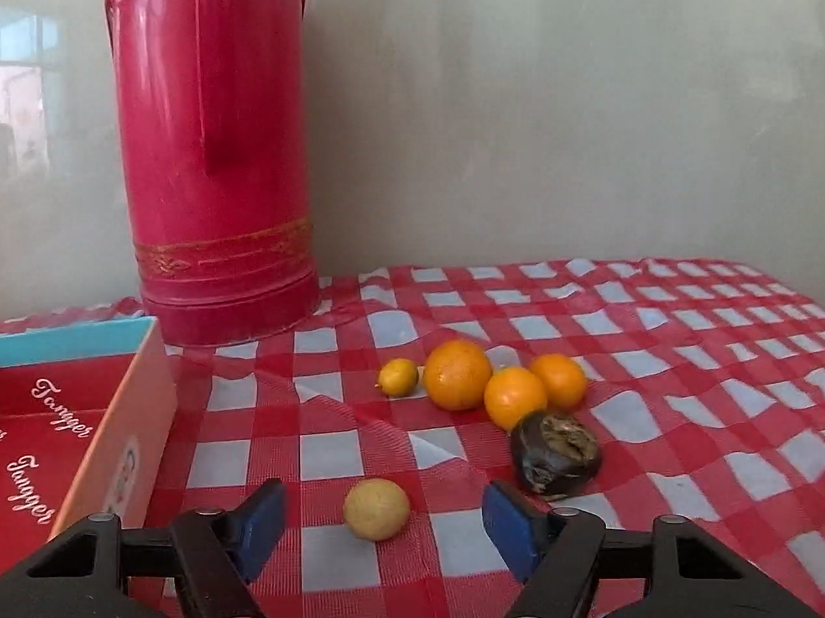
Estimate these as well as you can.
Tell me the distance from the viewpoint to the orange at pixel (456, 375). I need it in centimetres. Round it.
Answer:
Somewhere near 25 cm.
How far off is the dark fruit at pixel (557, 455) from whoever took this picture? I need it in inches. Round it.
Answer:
That's 8 in.
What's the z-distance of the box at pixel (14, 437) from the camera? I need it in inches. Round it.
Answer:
Its depth is about 9 in.
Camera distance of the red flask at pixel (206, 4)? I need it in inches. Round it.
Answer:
8 in or so.
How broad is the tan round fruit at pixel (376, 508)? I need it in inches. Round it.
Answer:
About 1 in.
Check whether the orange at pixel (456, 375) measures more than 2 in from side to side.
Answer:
no
